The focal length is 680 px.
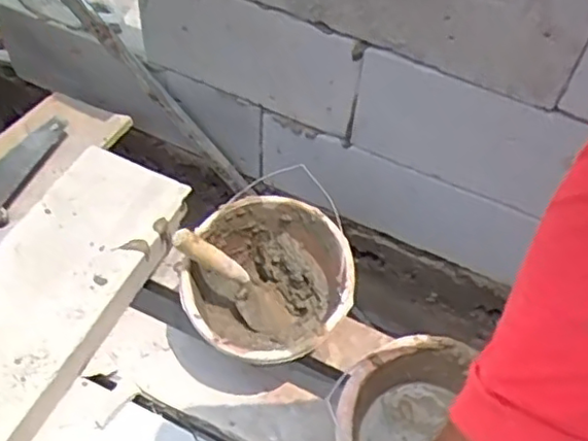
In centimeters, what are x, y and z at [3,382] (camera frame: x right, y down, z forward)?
(-38.4, 21.5, 89.9)

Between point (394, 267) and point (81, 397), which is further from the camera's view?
point (394, 267)

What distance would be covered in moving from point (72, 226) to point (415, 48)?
0.584 m

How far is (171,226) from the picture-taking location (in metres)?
1.118

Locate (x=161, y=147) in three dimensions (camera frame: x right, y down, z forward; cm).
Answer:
(-26.6, -14.5, 136.4)

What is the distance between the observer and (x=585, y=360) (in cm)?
36.2

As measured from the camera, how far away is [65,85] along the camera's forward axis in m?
1.369

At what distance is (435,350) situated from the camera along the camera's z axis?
91.9cm

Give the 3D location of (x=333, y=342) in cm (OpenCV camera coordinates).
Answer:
(6.3, 19.6, 108.9)

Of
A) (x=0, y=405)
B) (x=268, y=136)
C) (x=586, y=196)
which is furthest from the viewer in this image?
(x=268, y=136)

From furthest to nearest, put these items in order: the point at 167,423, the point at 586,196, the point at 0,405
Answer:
the point at 167,423 → the point at 0,405 → the point at 586,196

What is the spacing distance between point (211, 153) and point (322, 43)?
0.376 meters

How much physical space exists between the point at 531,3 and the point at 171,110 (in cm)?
65.7

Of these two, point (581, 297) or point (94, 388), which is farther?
point (94, 388)

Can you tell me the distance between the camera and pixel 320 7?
97.5 cm

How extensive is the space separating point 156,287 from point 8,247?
0.815ft

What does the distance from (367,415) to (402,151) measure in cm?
43.1

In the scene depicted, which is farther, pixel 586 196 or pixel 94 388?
pixel 94 388

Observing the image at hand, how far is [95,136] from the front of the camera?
127.4cm

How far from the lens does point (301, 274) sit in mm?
1077

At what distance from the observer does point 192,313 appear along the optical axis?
93.0cm

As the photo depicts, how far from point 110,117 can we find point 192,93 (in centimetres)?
18.5

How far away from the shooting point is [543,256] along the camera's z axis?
37.2cm
